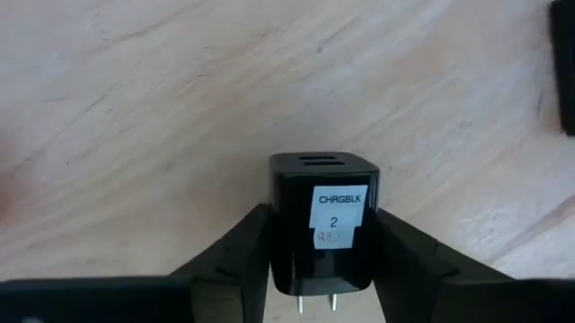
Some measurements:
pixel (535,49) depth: 11.4 cm
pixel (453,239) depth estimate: 13.2 cm
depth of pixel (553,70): 11.9 cm
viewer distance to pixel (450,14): 10.4 cm
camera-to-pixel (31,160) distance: 9.0 cm
